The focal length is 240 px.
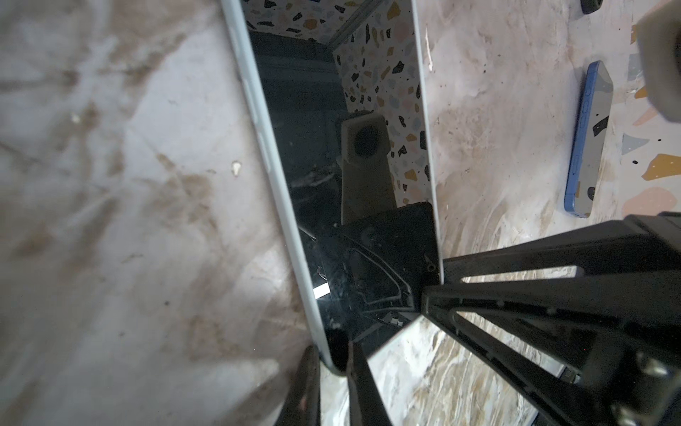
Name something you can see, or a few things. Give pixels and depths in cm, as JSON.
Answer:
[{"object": "blue phone", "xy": [590, 141], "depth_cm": 25.2}]

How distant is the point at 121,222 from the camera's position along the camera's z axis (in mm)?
63

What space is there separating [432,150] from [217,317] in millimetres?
122

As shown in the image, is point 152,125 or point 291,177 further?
point 291,177

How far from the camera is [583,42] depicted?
9.46 inches

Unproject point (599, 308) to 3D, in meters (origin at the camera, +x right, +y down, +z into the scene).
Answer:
(0.079, 0.024, 0.072)

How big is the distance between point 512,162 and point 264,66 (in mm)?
187

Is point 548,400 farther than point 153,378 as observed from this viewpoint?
Yes

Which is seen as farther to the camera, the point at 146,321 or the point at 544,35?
the point at 544,35

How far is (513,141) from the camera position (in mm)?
177

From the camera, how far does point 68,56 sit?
0.055 metres

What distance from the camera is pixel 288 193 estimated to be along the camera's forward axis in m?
0.081

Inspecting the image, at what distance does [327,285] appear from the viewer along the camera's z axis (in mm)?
96

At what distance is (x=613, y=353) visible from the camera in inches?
3.05

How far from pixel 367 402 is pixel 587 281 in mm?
83

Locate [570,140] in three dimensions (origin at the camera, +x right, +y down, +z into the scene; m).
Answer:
(0.241, -0.080, 0.245)

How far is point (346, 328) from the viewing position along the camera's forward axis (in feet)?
0.333

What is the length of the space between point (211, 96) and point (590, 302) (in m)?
0.130
